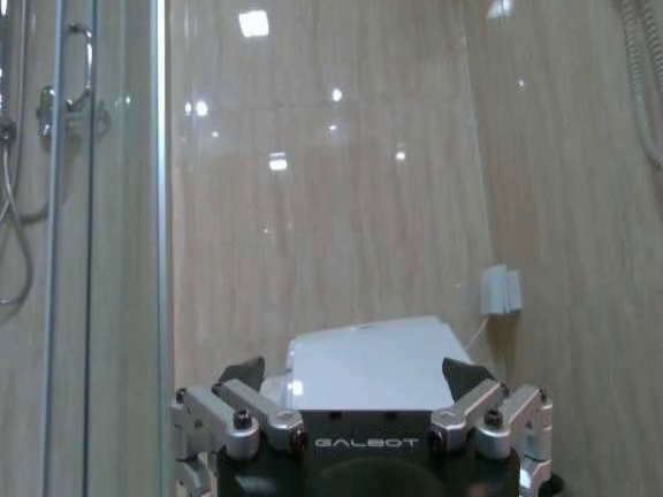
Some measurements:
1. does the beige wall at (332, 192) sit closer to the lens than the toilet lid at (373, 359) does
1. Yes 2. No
2
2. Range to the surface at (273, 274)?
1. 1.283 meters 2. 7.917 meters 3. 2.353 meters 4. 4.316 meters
1
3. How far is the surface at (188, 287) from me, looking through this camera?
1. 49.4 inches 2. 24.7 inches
1
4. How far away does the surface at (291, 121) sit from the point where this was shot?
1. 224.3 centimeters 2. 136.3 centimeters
2
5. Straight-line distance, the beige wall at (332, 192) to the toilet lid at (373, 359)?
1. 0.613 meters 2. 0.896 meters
1
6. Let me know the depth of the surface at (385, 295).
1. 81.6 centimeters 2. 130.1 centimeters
2
